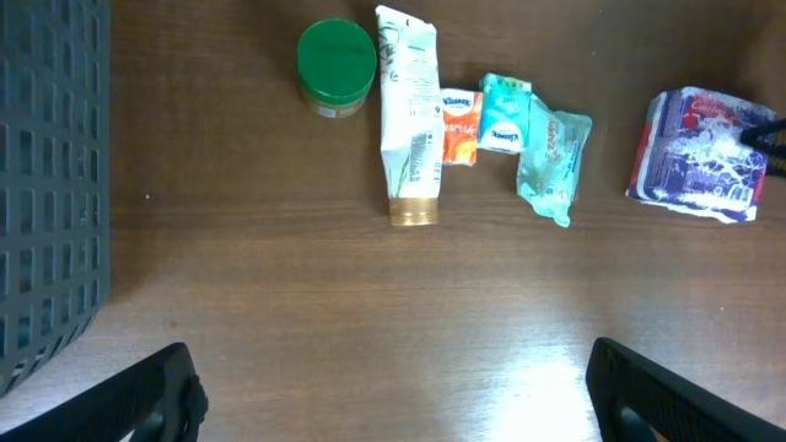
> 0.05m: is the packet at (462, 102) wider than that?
Nope
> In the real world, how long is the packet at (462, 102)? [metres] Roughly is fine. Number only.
0.08
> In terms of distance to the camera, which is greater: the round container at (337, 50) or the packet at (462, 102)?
packet
